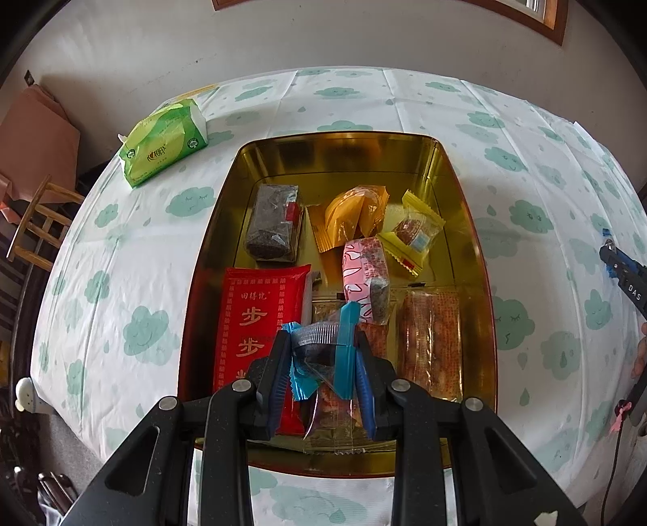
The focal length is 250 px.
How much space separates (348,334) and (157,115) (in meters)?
0.369

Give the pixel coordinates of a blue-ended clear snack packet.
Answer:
[320,356]

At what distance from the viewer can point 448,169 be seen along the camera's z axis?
162 millimetres

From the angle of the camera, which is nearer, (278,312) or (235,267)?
(278,312)

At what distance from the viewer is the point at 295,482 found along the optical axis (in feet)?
0.419

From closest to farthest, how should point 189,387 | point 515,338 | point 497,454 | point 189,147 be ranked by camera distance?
point 497,454, point 189,387, point 515,338, point 189,147

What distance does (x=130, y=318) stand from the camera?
0.632ft

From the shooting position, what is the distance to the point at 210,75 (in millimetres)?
860

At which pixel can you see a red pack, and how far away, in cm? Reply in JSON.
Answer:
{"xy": [259, 324], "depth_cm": 14.6}

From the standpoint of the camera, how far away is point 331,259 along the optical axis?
194mm

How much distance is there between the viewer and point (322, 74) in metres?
0.359

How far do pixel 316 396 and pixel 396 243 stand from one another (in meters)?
0.114

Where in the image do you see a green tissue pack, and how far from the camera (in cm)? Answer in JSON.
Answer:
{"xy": [166, 142], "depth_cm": 25.0}

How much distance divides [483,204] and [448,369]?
0.167m

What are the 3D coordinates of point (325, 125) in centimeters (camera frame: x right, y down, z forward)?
(0.5, -18.8, 27.4)

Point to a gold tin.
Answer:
(465, 194)

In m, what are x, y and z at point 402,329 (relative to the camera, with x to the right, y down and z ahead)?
(0.050, 0.034, 0.148)

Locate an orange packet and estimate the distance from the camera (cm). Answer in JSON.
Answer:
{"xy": [356, 215], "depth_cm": 16.6}

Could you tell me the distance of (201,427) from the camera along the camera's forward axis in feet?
0.204

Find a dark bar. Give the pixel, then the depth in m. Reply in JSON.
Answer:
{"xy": [275, 223], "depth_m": 0.178}

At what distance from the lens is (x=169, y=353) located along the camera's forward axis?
175mm

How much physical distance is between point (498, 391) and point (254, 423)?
0.173 m

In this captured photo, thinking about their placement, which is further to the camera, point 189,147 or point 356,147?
point 189,147
